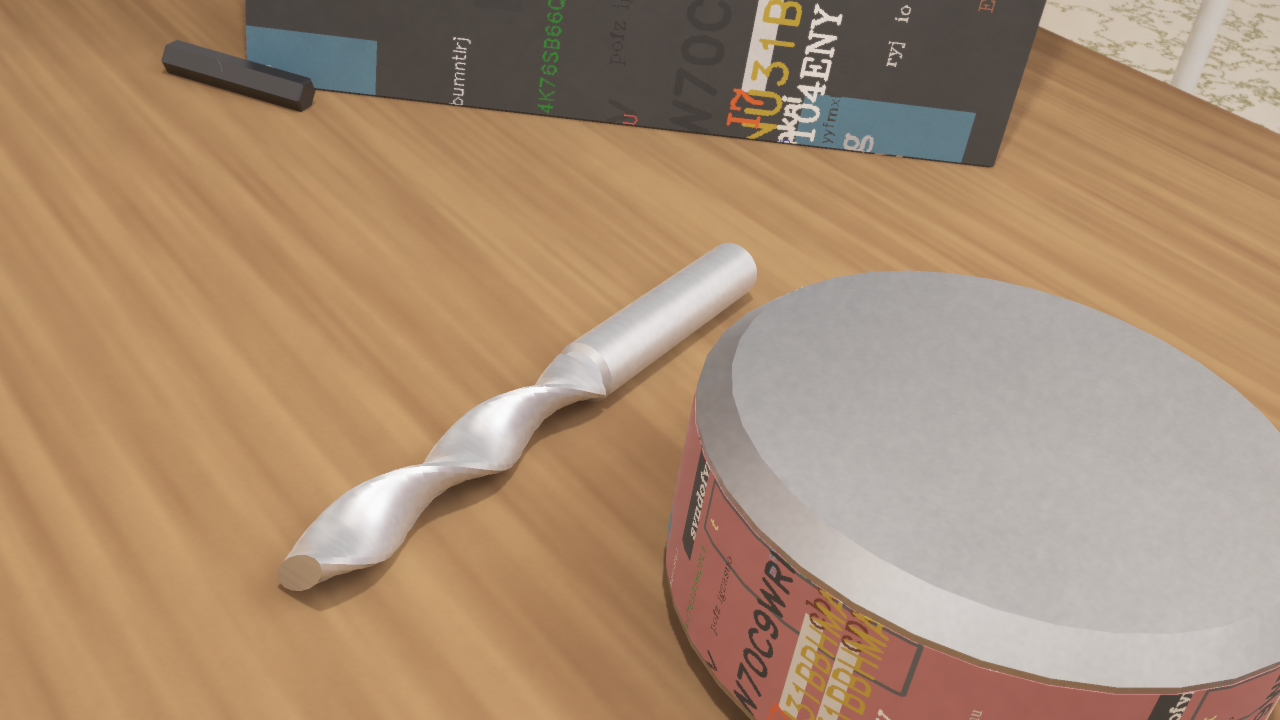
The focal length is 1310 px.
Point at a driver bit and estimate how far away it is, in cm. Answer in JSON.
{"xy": [238, 75], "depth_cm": 30.1}
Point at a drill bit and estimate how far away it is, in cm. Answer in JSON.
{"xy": [516, 417], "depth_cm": 20.3}
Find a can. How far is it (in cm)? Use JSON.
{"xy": [973, 513], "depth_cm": 15.5}
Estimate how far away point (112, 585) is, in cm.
17.4
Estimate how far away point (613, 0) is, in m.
0.302
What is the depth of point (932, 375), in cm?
17.9
